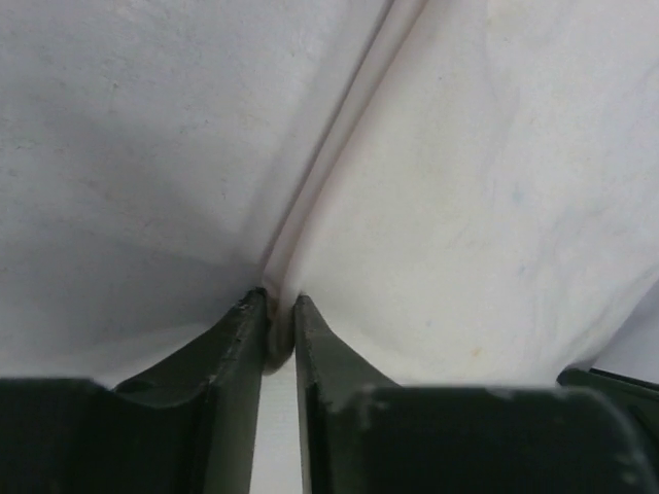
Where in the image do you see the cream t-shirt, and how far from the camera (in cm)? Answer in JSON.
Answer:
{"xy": [498, 205], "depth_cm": 19.5}

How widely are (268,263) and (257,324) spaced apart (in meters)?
0.025

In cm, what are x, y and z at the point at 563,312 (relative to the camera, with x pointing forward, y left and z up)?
(28.7, -14.5, -4.1)

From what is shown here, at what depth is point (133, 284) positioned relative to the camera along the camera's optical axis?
0.122 m

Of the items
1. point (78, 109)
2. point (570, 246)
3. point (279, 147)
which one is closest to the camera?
point (78, 109)

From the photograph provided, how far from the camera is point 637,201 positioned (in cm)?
26.8

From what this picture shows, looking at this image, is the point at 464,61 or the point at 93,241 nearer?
the point at 93,241

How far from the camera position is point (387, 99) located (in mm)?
137

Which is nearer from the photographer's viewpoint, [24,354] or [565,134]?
[24,354]

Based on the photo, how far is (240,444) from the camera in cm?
9.5

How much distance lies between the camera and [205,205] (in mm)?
122

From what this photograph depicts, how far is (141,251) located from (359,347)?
0.349 feet

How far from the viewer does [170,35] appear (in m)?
0.098

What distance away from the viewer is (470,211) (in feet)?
0.612

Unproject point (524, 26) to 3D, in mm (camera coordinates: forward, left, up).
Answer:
(155, -65, 74)

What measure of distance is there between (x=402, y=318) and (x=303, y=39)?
0.125 m

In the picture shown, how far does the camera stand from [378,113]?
0.138m

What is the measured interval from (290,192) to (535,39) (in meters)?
0.103
